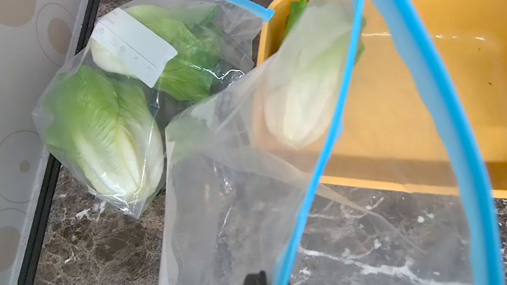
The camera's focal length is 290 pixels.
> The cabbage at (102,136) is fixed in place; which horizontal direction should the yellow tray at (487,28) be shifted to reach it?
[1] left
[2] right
1
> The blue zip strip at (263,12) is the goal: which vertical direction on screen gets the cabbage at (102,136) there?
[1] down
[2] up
2
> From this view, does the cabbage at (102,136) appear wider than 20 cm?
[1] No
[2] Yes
1
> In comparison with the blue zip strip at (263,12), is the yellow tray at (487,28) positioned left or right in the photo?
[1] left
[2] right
2
